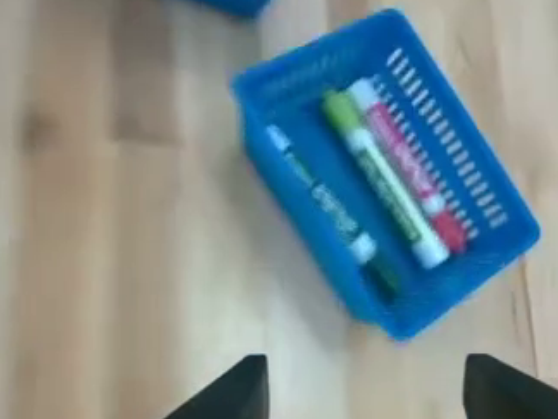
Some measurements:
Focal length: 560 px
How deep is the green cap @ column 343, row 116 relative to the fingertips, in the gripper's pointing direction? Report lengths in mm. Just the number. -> 254
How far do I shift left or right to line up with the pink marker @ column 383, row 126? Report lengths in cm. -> 3.0 to the right
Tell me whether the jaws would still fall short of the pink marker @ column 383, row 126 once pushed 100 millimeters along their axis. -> Yep.
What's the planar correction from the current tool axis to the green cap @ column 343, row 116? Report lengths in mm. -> 7 to the right, then 28 up
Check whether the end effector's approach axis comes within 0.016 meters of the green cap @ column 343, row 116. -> Nope.
